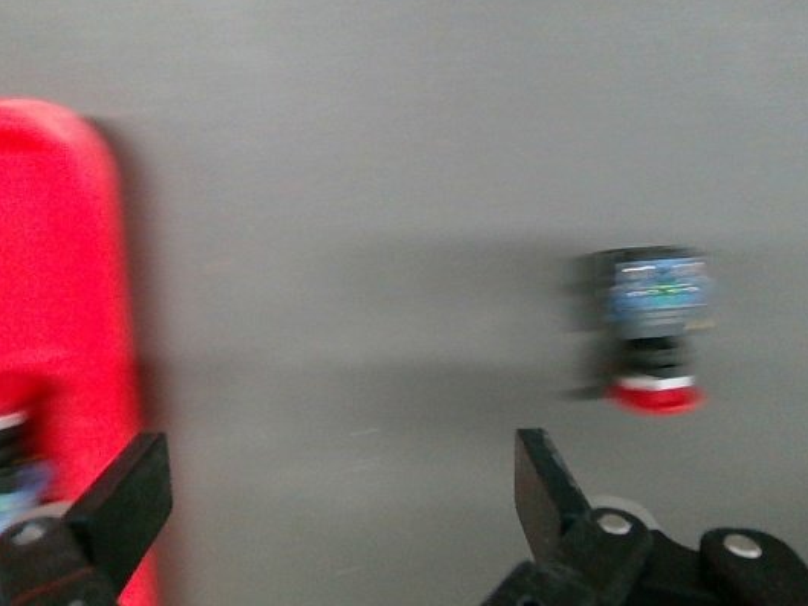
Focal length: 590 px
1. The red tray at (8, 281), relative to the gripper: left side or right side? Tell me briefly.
Easy: left.
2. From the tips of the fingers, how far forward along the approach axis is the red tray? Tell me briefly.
13.9 centimetres or so.
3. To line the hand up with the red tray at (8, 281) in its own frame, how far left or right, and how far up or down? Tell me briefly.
Shift 18.1 centimetres left and 3.2 centimetres up.
